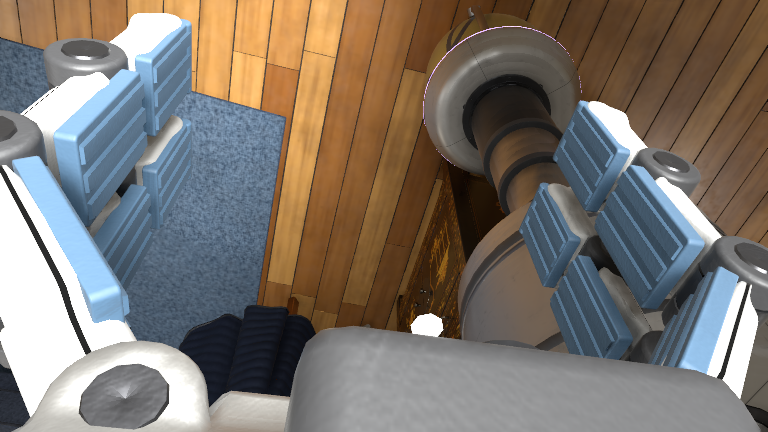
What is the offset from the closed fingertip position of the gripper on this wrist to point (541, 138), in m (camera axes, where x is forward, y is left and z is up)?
(0.792, -0.281, 0.119)

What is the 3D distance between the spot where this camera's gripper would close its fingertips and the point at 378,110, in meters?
1.499

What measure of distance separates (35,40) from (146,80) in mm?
1752

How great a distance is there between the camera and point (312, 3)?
1449 mm

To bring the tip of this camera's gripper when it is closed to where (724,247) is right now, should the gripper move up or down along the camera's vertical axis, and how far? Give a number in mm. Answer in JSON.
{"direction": "down", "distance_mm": 24}

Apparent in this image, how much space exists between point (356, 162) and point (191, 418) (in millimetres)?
1676

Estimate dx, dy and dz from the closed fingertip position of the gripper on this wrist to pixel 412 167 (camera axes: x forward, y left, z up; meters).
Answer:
(1.573, -0.094, 0.140)

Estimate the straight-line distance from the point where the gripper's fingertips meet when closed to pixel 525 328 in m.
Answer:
0.397

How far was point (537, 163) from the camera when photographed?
34.90 inches

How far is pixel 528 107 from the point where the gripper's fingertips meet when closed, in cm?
95.1

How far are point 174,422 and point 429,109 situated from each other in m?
1.214

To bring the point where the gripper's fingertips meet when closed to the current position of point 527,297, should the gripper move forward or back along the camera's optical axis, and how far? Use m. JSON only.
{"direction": "forward", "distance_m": 0.375}

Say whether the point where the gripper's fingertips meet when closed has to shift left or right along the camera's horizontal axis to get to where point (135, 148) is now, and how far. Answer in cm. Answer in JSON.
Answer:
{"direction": "left", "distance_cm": 4.9}

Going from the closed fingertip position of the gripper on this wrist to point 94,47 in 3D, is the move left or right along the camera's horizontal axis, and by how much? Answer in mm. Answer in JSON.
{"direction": "left", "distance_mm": 57}

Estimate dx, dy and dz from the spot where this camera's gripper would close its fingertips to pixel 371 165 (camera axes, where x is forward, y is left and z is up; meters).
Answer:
(1.571, 0.039, 0.146)

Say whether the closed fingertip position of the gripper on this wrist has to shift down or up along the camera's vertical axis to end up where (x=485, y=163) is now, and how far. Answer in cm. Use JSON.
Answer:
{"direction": "up", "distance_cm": 8.3}

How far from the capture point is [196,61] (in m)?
1.541

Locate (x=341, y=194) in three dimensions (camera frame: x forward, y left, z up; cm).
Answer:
(178.1, 14.3, 7.2)

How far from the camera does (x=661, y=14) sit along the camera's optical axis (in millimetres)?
1454

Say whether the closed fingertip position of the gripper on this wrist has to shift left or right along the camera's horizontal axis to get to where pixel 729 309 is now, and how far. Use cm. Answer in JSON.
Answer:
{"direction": "right", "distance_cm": 5.7}
